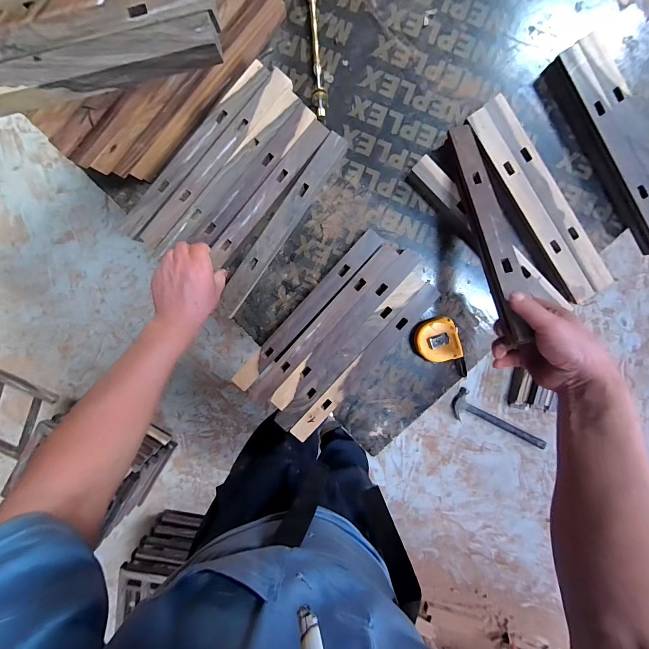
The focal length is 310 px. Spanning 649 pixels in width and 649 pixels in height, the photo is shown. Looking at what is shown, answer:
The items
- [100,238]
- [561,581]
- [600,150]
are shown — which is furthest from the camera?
[100,238]

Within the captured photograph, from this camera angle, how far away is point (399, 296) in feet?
1.57

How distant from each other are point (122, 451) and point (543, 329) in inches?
18.44

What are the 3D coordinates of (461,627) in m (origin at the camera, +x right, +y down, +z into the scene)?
(0.609, 1.349, 1.373)

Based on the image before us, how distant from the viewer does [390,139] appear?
1.598 ft

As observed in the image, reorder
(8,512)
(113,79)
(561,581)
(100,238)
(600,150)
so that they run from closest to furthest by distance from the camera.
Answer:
1. (8,512)
2. (561,581)
3. (113,79)
4. (600,150)
5. (100,238)

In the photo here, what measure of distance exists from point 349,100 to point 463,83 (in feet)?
0.57

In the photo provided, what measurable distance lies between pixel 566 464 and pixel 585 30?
61.4 centimetres

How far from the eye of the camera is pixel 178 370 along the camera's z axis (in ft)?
4.21

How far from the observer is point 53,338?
4.223 ft

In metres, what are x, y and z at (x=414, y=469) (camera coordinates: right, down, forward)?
(0.381, 0.616, 1.310)

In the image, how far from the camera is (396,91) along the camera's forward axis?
18.80 inches

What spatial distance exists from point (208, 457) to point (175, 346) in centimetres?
112.4

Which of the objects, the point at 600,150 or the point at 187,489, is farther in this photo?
the point at 187,489

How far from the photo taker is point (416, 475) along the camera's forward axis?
4.310 feet

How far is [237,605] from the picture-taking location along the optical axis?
0.772ft

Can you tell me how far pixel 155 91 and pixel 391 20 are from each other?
36.6 centimetres

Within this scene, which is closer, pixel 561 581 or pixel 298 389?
pixel 561 581

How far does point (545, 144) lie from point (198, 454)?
58.64 inches

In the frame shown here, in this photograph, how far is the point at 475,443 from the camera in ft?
4.26

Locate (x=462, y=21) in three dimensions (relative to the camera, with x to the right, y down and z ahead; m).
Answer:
(0.209, -0.460, 0.468)

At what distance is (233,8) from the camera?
15.15 inches

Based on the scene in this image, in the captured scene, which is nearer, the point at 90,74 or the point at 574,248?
the point at 90,74
